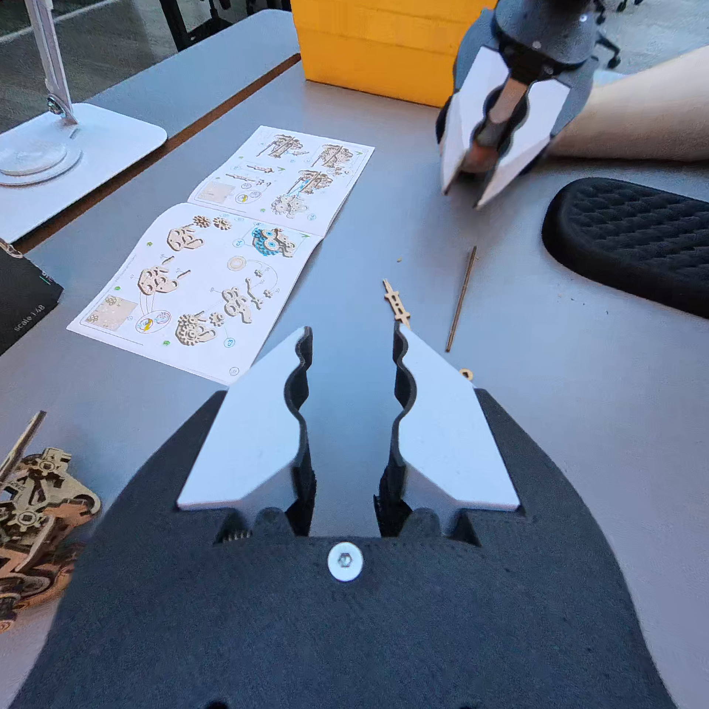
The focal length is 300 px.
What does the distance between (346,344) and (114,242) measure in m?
0.23

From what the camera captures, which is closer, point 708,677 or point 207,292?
point 708,677

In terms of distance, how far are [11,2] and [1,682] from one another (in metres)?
5.27

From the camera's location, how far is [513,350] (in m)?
0.21

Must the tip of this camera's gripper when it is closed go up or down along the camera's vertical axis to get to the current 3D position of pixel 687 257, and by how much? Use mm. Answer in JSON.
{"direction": "up", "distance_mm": 61}

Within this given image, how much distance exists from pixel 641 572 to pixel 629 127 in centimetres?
38.6

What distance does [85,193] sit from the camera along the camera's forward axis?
284 millimetres

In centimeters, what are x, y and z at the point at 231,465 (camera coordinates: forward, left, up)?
(7.1, 2.9, -2.6)

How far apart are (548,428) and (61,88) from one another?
545mm

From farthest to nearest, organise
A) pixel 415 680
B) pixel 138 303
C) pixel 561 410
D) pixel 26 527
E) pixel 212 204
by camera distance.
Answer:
pixel 212 204, pixel 138 303, pixel 561 410, pixel 26 527, pixel 415 680

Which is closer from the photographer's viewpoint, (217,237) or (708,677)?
(708,677)

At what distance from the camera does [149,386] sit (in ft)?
0.64

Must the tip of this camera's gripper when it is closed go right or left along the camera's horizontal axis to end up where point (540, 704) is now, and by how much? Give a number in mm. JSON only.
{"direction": "right", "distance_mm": 24}

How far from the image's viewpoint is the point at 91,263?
24.7cm

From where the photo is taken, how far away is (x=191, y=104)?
14.84 inches

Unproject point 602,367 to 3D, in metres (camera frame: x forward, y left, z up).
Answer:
(0.207, -0.172, -0.009)

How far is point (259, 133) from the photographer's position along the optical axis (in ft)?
1.13

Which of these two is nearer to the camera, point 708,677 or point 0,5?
point 708,677

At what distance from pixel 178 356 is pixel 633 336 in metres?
0.33

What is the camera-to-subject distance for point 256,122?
1.175 feet

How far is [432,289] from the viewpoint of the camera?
239mm

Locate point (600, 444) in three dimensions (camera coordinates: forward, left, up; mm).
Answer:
(181, -150, -55)

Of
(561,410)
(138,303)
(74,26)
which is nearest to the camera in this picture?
(561,410)

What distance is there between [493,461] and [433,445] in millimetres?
14

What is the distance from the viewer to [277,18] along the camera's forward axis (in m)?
0.53

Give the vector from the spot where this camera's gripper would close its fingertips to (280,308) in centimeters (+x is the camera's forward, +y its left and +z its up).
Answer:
(7.1, 5.5, 2.0)

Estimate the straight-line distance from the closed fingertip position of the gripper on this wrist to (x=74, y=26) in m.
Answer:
4.41
